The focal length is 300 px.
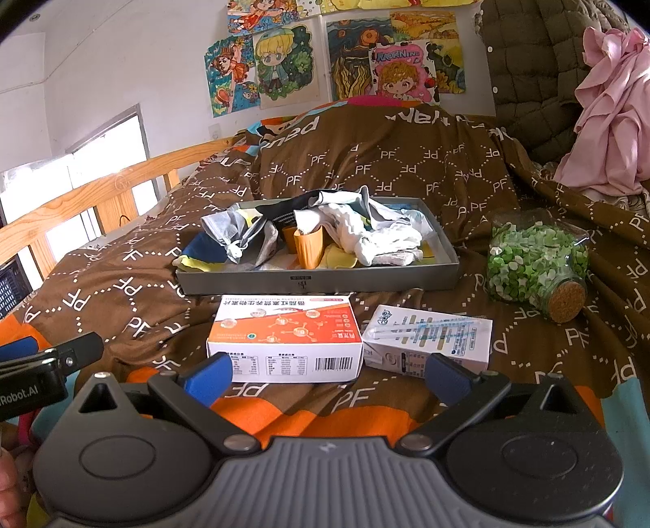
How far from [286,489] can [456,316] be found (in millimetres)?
244

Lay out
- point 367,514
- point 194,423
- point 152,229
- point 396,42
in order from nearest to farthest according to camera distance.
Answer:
point 367,514 → point 194,423 → point 152,229 → point 396,42

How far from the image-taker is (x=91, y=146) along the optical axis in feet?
4.519

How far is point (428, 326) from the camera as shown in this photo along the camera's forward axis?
25.4 cm

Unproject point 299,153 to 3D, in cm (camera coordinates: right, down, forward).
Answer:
(-6.9, -30.1, 65.9)

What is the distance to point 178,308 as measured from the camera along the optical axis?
0.334m

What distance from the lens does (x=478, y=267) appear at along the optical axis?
13.08 inches

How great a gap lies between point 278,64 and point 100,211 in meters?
0.927

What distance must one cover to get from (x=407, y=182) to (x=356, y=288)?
0.336 meters

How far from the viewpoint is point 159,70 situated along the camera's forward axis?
1.056 meters

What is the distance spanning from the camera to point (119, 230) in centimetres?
49.3

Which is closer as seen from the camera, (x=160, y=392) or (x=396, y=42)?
(x=160, y=392)

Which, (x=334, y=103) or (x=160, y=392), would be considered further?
(x=334, y=103)

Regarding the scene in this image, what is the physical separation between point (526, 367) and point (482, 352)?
46mm

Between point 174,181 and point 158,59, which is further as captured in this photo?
point 158,59

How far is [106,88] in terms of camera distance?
1.134 metres

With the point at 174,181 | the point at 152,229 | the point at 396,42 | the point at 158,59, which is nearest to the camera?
the point at 152,229

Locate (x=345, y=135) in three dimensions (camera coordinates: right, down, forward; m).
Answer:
(0.038, -0.349, 0.655)

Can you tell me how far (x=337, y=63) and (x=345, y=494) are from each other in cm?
126.4

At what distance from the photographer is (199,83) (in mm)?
1076

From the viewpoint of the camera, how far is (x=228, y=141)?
0.994 metres

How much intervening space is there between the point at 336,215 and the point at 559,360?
0.279 m

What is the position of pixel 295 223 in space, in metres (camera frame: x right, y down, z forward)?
(-0.041, -0.072, 0.361)
